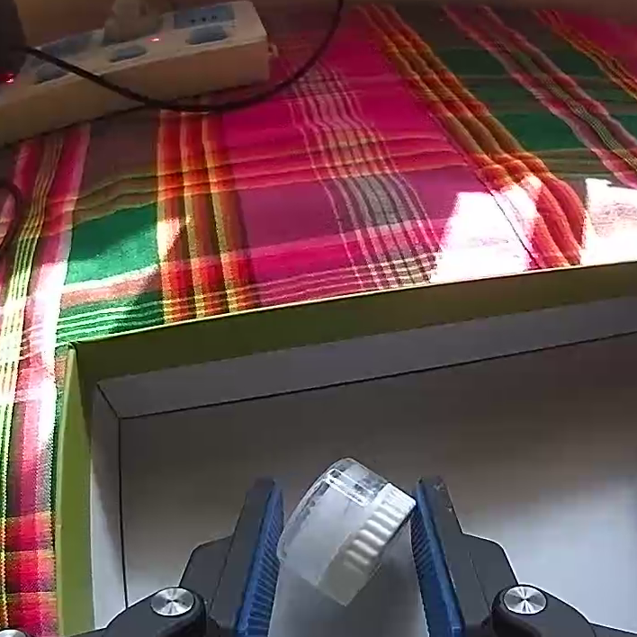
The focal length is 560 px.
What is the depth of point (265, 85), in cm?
25.3
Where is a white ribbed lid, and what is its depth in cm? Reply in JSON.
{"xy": [345, 531], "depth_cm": 10.0}
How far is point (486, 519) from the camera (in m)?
0.129
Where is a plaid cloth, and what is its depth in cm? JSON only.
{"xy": [345, 175], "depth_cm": 20.9}
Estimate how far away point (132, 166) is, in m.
0.212
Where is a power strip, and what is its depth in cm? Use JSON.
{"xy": [58, 76], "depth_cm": 22.4}
